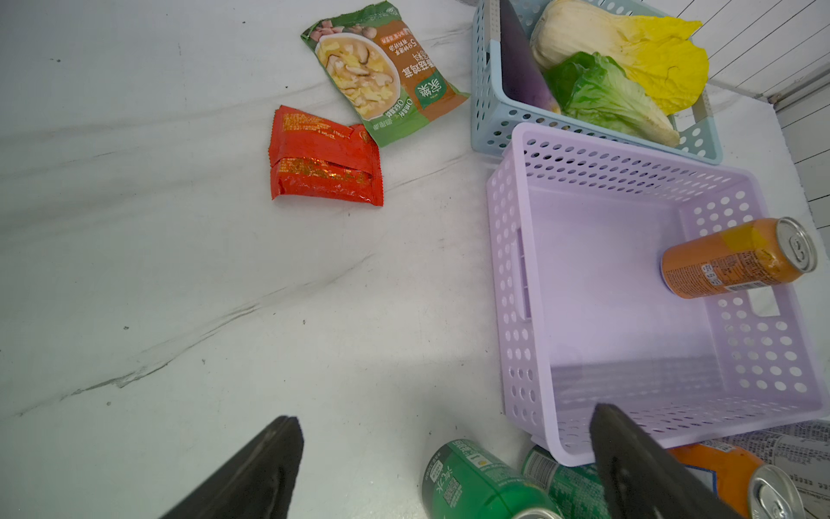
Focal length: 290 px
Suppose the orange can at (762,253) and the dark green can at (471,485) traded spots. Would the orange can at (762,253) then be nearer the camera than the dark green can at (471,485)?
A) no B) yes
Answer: B
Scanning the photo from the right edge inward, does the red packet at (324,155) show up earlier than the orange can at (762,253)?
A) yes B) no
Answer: B
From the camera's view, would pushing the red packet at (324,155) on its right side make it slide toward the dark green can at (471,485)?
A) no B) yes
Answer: A
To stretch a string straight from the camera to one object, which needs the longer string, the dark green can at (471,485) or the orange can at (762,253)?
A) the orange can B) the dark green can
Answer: A
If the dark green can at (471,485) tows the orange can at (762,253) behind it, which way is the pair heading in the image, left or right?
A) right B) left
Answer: B
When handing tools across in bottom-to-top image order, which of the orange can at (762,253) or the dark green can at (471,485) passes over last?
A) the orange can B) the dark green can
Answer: A
